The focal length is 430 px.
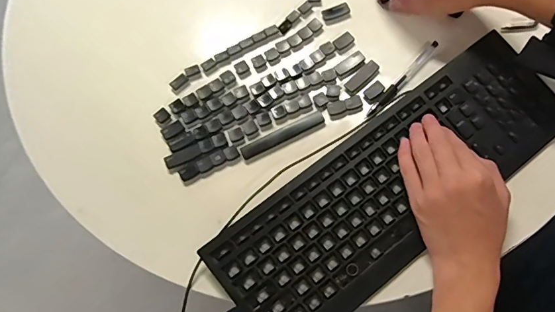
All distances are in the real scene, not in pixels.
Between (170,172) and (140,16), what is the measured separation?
239 mm

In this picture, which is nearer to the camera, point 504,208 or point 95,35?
point 504,208

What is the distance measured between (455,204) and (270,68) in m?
0.278

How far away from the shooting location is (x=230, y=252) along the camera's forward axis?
444 millimetres

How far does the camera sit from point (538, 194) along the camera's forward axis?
42.4 cm

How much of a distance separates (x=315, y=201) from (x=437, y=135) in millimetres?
145

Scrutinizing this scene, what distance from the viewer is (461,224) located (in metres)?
0.373

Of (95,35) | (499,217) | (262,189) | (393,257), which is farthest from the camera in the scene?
(95,35)

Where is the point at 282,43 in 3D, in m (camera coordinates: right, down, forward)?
(0.009, -0.137, 0.541)

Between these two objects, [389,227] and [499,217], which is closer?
[499,217]

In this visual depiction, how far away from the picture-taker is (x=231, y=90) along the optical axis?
0.527m

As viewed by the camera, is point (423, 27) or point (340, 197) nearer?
point (340, 197)

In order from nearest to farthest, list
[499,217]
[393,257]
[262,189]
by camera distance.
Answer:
1. [499,217]
2. [393,257]
3. [262,189]

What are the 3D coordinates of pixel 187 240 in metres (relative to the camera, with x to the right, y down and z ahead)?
(-0.092, 0.090, 0.475)

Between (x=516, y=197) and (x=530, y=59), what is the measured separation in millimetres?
150

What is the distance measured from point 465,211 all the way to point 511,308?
274 millimetres

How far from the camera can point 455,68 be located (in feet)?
1.549

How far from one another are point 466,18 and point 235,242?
1.273 ft

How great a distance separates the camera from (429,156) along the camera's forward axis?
1.333 feet

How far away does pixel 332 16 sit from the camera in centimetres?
54.3

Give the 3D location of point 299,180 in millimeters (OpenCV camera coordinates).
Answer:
(24, 26, 458)

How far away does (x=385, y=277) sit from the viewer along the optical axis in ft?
1.387

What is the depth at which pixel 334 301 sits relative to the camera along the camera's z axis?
1.371 ft
